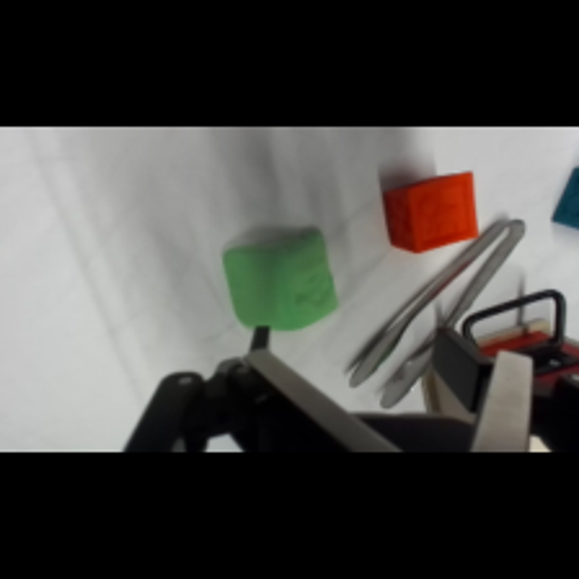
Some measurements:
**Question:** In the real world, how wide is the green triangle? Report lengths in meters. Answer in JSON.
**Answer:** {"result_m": 0.094}

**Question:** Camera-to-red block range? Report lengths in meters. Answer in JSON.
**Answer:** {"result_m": 0.260}

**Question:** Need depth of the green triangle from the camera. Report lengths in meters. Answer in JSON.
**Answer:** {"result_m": 0.260}

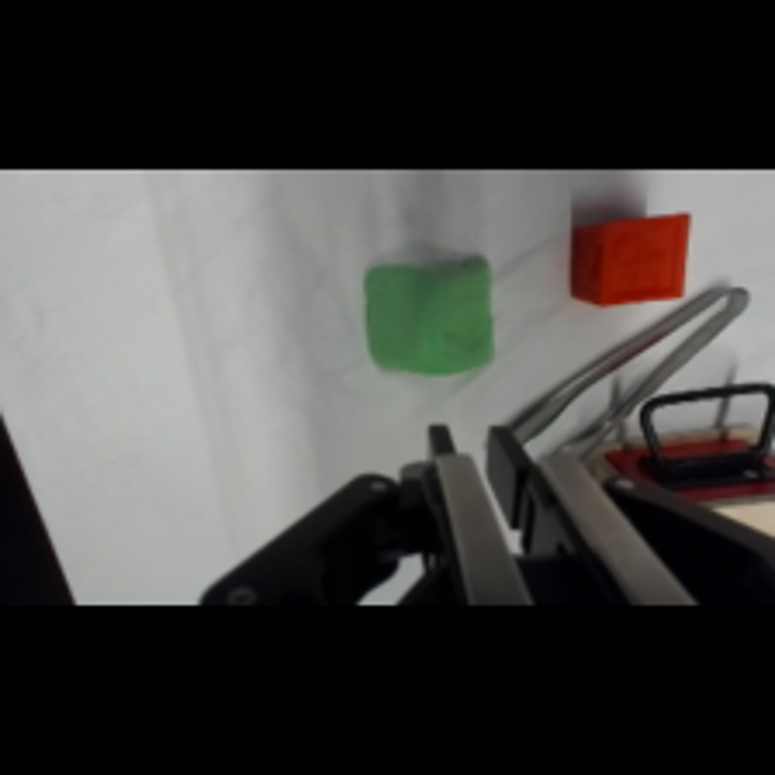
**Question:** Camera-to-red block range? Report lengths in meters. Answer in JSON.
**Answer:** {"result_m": 0.282}

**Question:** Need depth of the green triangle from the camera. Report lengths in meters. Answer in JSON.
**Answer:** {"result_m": 0.294}

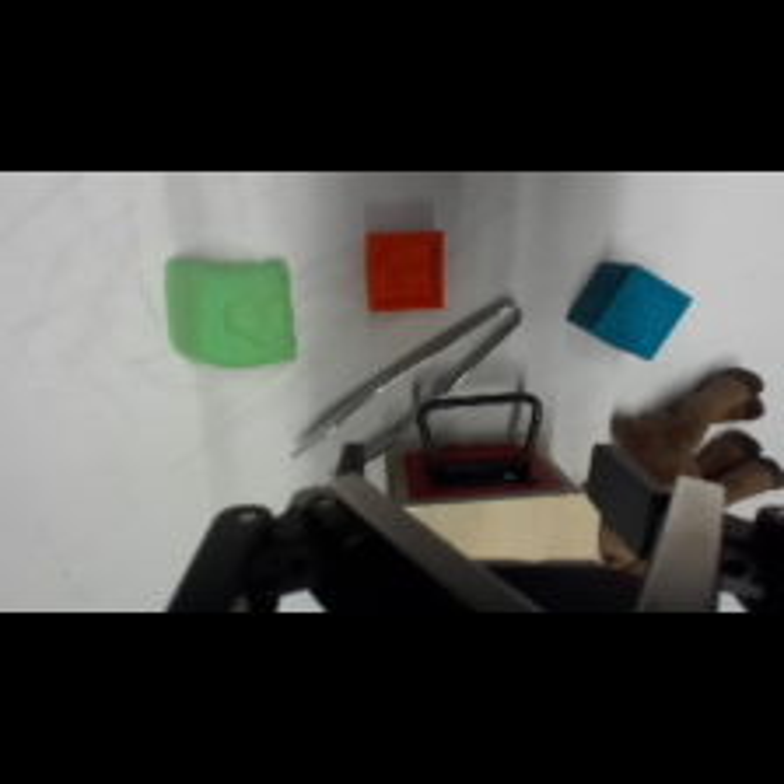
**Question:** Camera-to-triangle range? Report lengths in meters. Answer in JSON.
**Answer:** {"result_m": 0.316}

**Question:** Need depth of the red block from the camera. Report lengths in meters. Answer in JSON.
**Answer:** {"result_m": 0.309}

